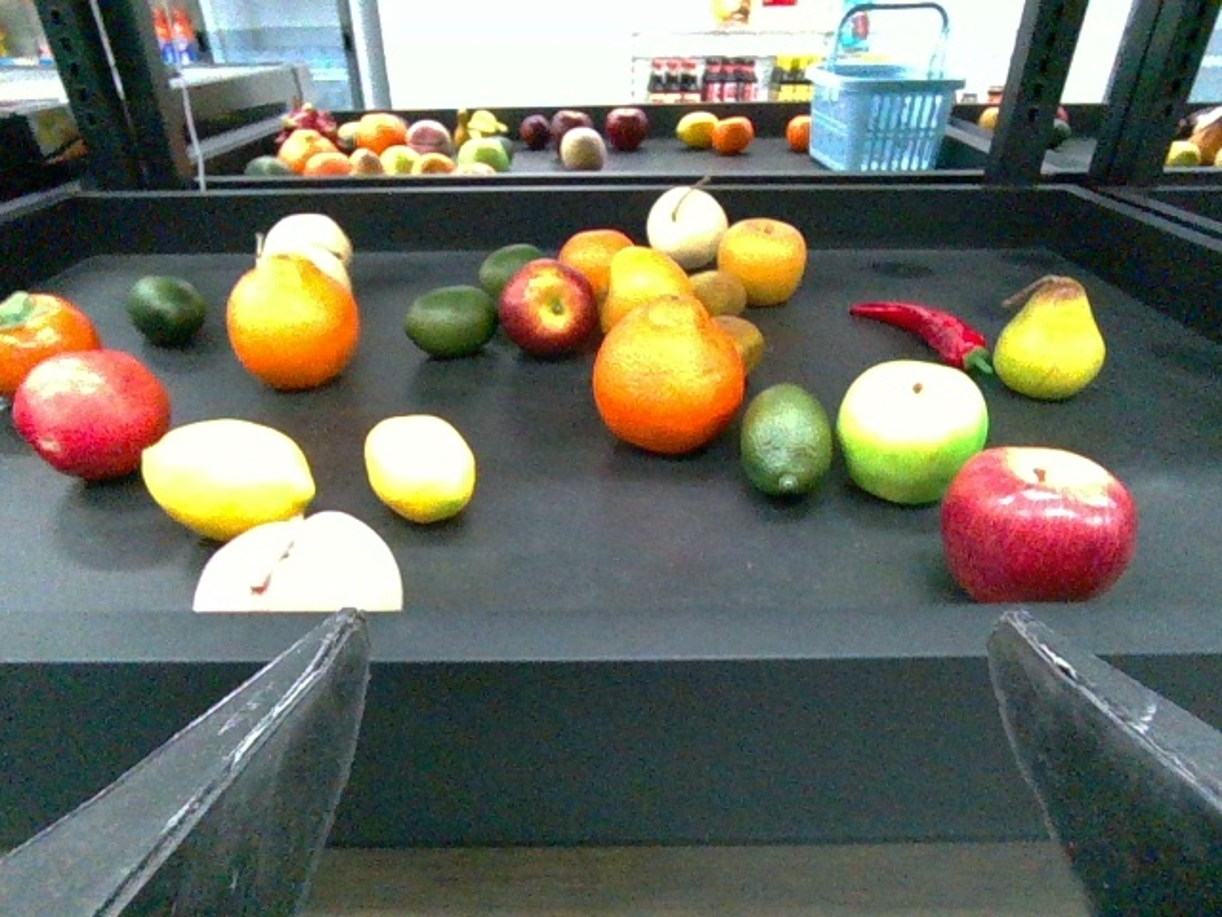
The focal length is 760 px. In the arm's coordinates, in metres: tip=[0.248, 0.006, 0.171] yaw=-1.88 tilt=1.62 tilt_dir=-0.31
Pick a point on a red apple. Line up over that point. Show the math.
Red apple: at (1035, 522)
Spot straight below the gripper: below the image
Error right in the image ≈ 0.174 m
Error up in the image ≈ 0.205 m
Image right, in the arm's axes = (cos(yaw), sin(yaw)) = (cos(-1.88), sin(-1.88)) = (-0.304, -0.953)
Image up, in the arm's axes = (-sin(yaw), cos(yaw)) = (0.953, -0.304)
Move = error right × image right + error up × image up = 0.174 × (-0.304, -0.953) + 0.205 × (0.953, -0.304) = (0.142, -0.228) m
Goal = tip + move = (0.248, 0.006) + (0.142, -0.228) = (0.390, -0.222) m
Distance to move = √(0.142² + (-0.228)²) = 0.269 m
Lined up to begin with (within 0.02 m)? 0.269 ≥ 0.02, so no
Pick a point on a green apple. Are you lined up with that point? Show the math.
Green apple: at (911, 430)
Spot straight below the gripper: below the image
Error right in the image ≈ 0.161 m
Error up in the image ≈ 0.318 m
Image right, in the arm's axes = (cos(yaw), sin(yaw)) = (cos(-1.88), sin(-1.88)) = (-0.304, -0.953)
Image up, in the arm's axes = (-sin(yaw), cos(yaw)) = (0.953, -0.304)
Move = error right × image right + error up × image up = 0.161 × (-0.304, -0.953) + 0.318 × (0.953, -0.304) = (0.254, -0.250) m
Goal = tip + move = (0.248, 0.006) + (0.254, -0.250) = (0.502, -0.244) m
Distance to move = √(0.254² + (-0.250)²) = 0.356 m
Lined up (within 0.02 m)? 0.356 ≥ 0.02, so no
